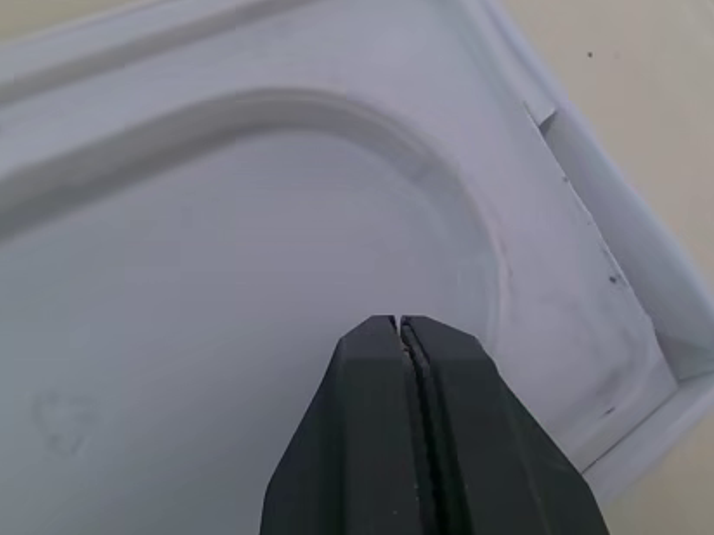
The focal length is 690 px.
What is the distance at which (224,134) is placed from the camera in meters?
0.109

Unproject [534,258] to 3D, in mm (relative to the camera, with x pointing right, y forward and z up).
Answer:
(30, 117, 1)

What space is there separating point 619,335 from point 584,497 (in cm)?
5.7

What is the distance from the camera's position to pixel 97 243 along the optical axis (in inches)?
3.79

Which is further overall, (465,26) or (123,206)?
(465,26)

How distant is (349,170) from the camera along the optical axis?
0.378 feet

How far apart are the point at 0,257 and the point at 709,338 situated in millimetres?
114

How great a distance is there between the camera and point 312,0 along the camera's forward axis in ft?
0.417

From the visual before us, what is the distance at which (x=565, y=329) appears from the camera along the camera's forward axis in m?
0.113

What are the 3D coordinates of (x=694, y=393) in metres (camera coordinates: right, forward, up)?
(0.058, 0.118, -0.022)

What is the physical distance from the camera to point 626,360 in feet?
0.379

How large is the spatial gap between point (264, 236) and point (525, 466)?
5.7 cm

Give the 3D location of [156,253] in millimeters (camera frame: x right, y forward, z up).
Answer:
(-29, 99, 2)

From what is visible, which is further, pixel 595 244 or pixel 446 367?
pixel 595 244

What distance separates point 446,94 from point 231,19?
4.0 centimetres

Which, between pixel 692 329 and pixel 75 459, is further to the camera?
pixel 692 329

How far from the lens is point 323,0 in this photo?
0.418 ft

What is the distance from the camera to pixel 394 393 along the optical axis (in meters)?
0.071

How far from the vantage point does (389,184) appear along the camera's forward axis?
11.6 centimetres

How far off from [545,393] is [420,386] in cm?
4.2

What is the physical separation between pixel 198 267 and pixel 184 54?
39mm
